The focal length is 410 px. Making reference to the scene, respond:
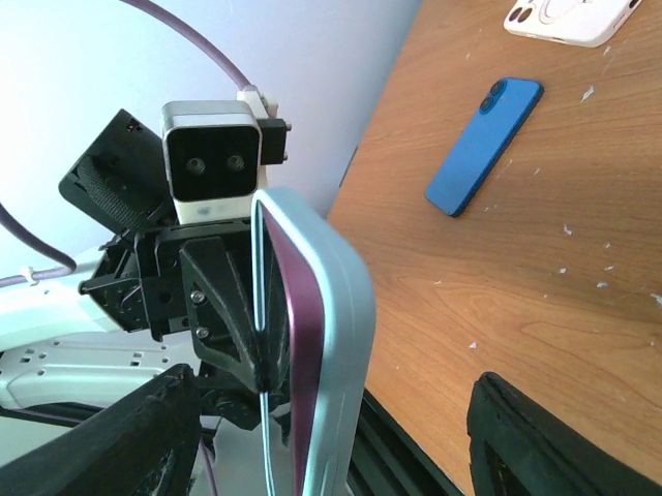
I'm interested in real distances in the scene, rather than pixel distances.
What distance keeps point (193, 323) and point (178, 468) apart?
0.13 meters

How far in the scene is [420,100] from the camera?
0.57m

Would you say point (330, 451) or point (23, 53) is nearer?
point (330, 451)

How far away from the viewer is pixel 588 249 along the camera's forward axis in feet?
0.90

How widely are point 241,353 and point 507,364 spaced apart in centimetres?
21.7

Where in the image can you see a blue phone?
[485,145]

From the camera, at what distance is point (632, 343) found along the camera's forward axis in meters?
0.23

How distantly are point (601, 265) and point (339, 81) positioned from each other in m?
0.62

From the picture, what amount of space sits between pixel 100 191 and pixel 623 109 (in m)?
0.37

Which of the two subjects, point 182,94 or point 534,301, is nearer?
point 534,301

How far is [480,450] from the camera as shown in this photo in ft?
0.29

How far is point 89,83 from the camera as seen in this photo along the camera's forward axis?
0.62 metres

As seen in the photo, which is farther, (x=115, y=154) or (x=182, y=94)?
(x=182, y=94)

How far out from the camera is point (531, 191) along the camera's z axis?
0.34m

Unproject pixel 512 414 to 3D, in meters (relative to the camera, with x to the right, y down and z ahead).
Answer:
(0.033, 0.031, 0.073)

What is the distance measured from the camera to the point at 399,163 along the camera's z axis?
21.93 inches

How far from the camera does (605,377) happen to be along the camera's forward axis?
23.6 cm

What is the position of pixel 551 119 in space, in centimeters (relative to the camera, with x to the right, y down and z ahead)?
(19.2, -11.0, 34.7)
